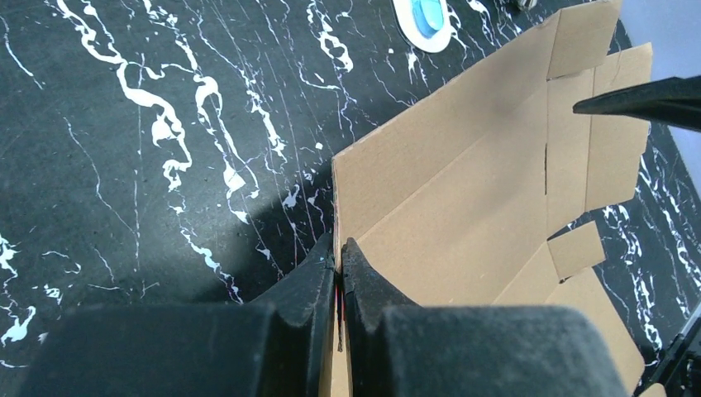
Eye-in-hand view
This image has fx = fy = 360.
> Is the distance from the camera to the spot at <263, 114> greater than the distance to the spot at <369, 155>?
[a] No [b] Yes
b
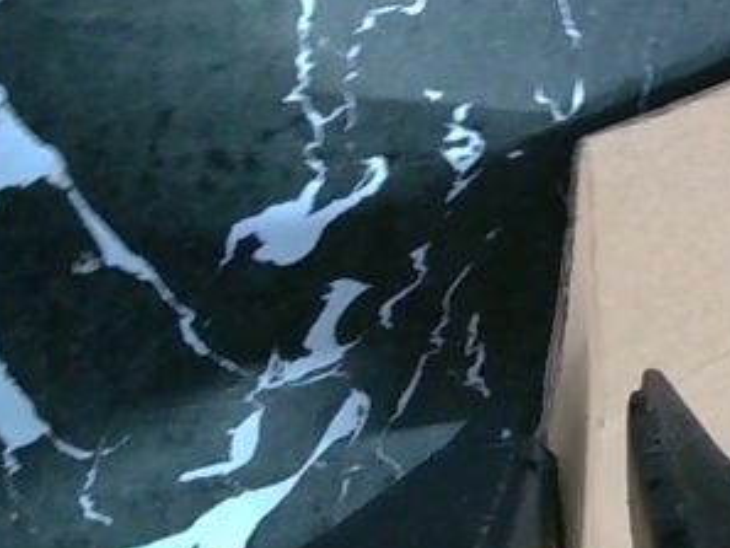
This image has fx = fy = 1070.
> Is the distance from the camera to the spot at <664, 43> greater than the distance to the spot at <714, 404>?
[a] Yes [b] No
b
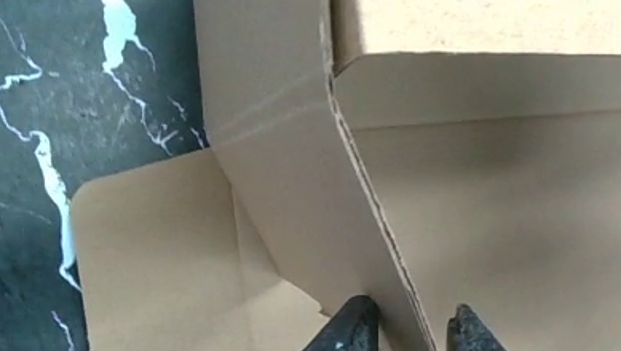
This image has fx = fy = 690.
> Is the distance from the camera to the spot at <170, 150> greater than the distance to the spot at <594, 321>?
[a] No [b] Yes
a
